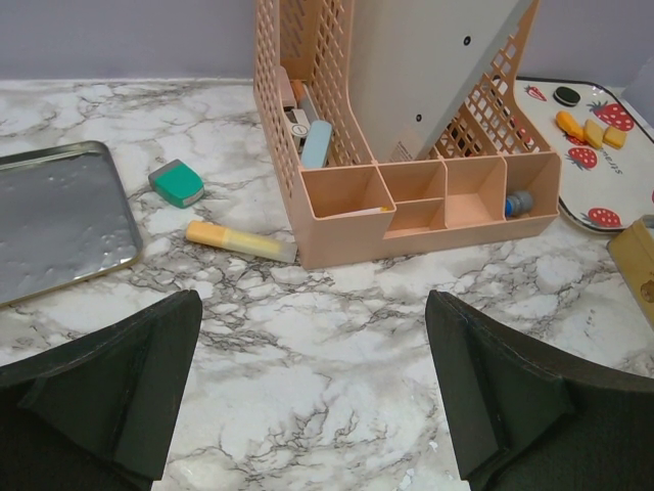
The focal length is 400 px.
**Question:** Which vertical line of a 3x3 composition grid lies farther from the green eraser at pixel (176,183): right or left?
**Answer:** right

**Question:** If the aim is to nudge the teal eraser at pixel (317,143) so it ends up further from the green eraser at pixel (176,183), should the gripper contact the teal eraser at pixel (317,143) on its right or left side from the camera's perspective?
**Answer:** left

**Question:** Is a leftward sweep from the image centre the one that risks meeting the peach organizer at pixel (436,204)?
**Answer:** no

